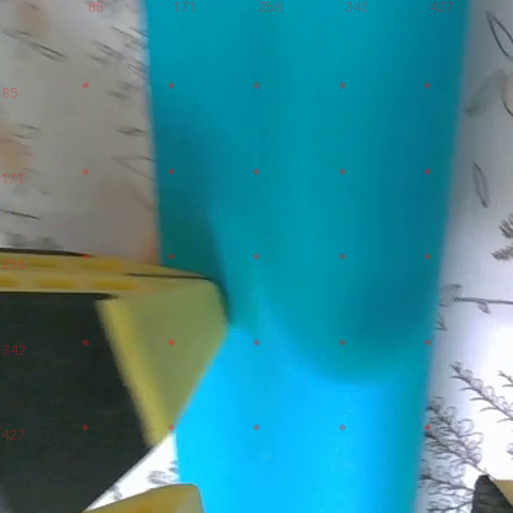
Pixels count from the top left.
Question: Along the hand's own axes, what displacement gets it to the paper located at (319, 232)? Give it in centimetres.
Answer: left 0.4, up 3.0, forward 4.9

